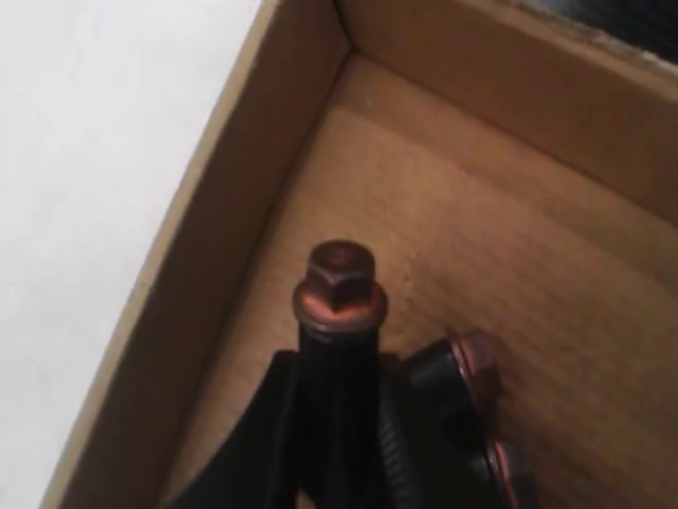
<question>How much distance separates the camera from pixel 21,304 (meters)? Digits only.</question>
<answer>0.197</answer>
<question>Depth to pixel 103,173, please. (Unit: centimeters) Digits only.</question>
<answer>19.6</answer>
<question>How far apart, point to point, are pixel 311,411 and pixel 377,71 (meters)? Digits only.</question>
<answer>0.108</answer>
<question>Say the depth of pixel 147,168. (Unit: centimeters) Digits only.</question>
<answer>19.2</answer>
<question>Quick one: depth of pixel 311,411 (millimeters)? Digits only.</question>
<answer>99</answer>
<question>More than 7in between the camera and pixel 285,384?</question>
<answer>no</answer>
